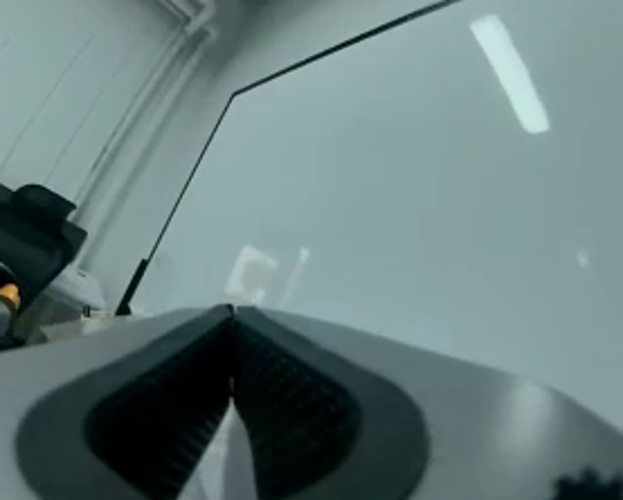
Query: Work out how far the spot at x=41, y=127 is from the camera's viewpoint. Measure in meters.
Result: 1.720
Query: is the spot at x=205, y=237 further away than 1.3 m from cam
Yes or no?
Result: No
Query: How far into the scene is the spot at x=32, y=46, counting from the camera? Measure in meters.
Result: 1.530
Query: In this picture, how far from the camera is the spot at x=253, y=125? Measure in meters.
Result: 0.757
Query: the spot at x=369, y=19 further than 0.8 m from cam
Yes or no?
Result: Yes
